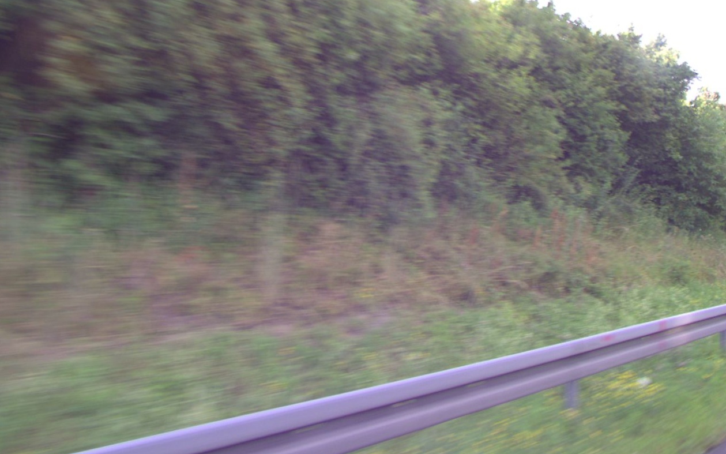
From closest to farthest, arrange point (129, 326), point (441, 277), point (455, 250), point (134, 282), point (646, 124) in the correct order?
1. point (129, 326)
2. point (134, 282)
3. point (441, 277)
4. point (455, 250)
5. point (646, 124)

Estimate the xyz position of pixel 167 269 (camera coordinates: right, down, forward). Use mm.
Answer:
(-2089, 435, 6145)

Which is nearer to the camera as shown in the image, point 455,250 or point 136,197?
point 136,197

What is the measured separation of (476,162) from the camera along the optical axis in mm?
11677

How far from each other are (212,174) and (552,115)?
836 centimetres

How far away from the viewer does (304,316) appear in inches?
254

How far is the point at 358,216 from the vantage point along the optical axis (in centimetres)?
925

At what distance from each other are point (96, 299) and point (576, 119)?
41.8ft

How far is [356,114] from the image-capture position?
9.37m

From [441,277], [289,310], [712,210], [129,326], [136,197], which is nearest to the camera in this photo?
[129,326]

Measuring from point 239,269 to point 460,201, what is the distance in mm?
6020

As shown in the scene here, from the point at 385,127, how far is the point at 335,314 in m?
3.95

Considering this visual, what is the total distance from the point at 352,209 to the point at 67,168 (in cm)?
419

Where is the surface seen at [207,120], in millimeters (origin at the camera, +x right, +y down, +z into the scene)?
(-2108, -1400, 7848)

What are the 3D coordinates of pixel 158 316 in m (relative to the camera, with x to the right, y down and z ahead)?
(-1.96, 0.83, 5.51)

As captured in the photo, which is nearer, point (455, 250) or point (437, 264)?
point (437, 264)

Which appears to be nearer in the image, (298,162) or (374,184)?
(298,162)

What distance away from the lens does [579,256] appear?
11486 millimetres

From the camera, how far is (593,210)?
15.1 m

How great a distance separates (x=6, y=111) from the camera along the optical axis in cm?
647

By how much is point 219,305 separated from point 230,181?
273cm

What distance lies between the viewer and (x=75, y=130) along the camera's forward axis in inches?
272

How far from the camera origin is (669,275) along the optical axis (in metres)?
13.4
